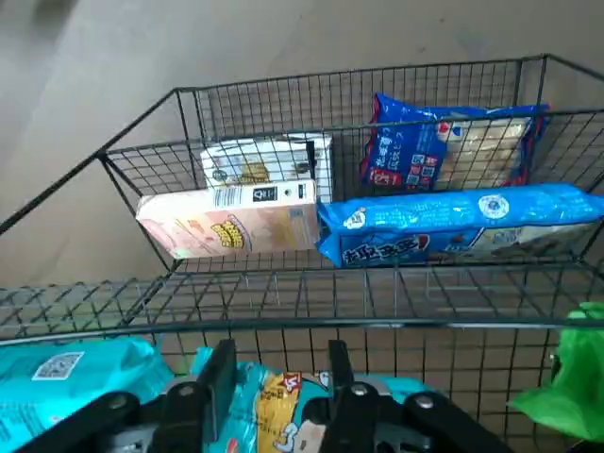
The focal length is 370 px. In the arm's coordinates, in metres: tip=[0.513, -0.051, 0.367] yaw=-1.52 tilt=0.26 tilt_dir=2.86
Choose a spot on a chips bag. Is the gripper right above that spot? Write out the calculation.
Chips bag: at (275, 411)
Where the gripper would land: (311, 220)
Offset right in the picture ≈ -0.003 m
Offset up in the picture ≈ -0.018 m
Picture right, in the arm's axes = (cos(yaw), sin(yaw)) = (cos(-1.52), sin(-1.52)) = (0.051, -0.999)
Picture up, in the arm's axes = (-sin(yaw), cos(yaw)) = (0.999, 0.051)
Move = offset right · picture right + offset up · picture up = -0.003 · (0.051, -0.999) + (-0.018) · (0.999, 0.051) = (-0.018, 0.002) m
New position = tip + move = (0.513, -0.051) + (-0.018, 0.002) = (0.495, -0.049) m
Length of the move = √((-0.018)² + 0.002²) = 0.018 m
Lined up (within 0.02 m)? 0.018 < 0.02, so yes
